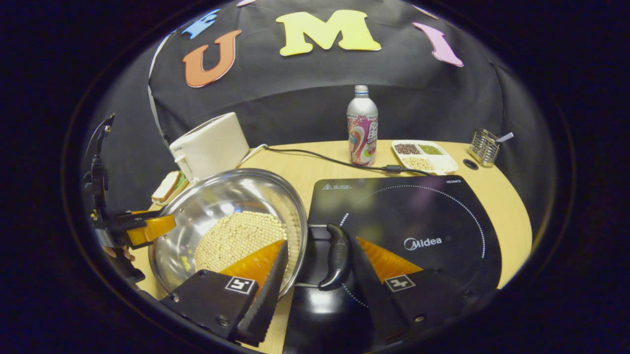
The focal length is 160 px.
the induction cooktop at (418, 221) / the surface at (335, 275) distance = 12.4cm
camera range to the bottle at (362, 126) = 28.8cm
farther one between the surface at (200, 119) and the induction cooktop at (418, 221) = the surface at (200, 119)
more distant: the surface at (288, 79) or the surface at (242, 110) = the surface at (242, 110)
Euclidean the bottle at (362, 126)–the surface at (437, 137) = 48.7cm
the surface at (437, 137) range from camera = 50.5cm
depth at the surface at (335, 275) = 11.1cm
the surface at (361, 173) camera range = 33.3cm
